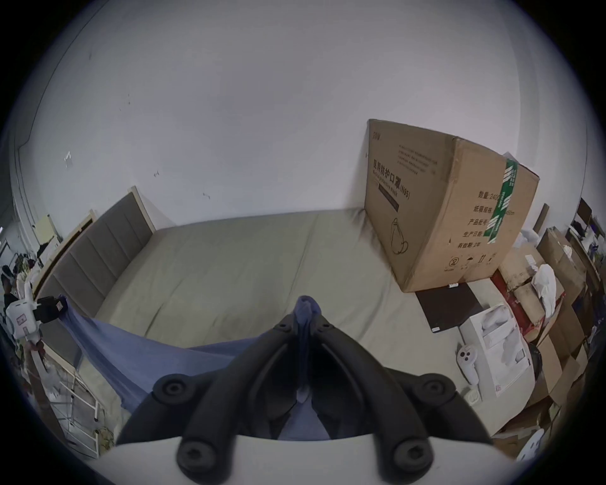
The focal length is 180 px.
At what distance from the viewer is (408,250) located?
20.06 inches

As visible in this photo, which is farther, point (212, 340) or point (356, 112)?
point (356, 112)

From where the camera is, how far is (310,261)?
2.265ft

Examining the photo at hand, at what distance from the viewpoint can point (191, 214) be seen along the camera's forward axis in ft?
3.357

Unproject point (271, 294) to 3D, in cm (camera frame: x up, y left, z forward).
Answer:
(-17.3, 10.6, 58.2)

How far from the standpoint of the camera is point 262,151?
0.814 metres

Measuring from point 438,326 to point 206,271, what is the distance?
2.898 ft

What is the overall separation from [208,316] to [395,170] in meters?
0.819

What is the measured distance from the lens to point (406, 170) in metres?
0.476

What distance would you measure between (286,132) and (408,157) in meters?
0.576

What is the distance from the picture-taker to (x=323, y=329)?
87 millimetres

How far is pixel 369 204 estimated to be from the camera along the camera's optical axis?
2.931ft

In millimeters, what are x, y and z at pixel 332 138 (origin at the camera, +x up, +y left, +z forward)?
(509, -143, 777)

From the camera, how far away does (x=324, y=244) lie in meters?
0.762

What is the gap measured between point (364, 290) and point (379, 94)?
882 millimetres

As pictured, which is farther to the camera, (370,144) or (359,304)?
(370,144)

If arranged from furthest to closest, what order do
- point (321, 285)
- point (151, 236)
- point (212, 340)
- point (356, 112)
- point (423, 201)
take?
point (151, 236) → point (356, 112) → point (321, 285) → point (212, 340) → point (423, 201)

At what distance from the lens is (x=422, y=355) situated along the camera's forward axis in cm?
35.6

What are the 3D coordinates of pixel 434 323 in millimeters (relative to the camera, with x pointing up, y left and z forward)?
(-250, -407, 422)

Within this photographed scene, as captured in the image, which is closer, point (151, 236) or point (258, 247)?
point (258, 247)

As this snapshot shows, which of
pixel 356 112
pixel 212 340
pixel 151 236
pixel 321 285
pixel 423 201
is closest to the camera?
pixel 423 201

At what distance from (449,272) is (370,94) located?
0.836 metres

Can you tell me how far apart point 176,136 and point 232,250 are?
2.403 feet
